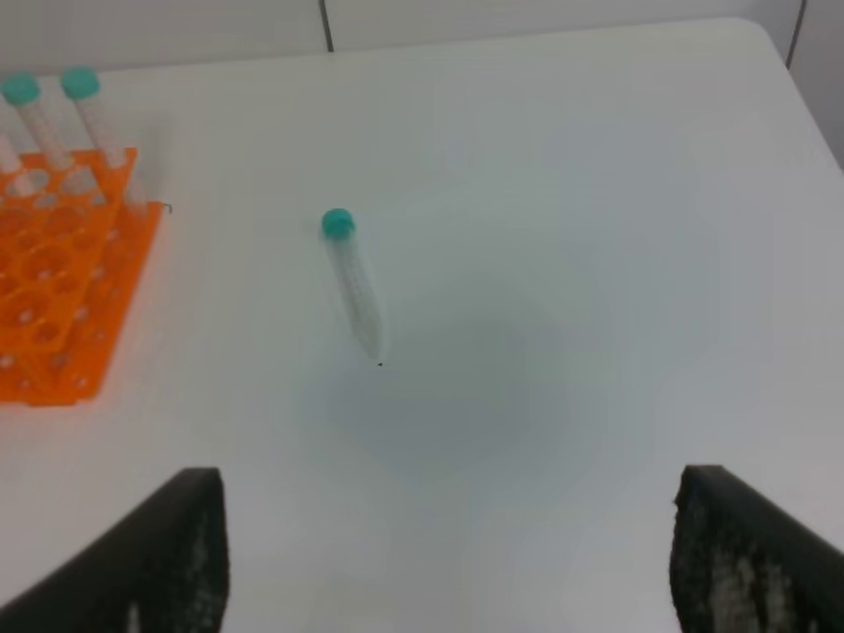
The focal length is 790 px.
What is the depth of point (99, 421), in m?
0.45
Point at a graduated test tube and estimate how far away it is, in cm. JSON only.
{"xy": [364, 313], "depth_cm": 48.8}
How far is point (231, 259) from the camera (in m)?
0.53
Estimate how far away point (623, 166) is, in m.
0.56
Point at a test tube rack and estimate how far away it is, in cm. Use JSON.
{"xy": [74, 249], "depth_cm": 46.8}
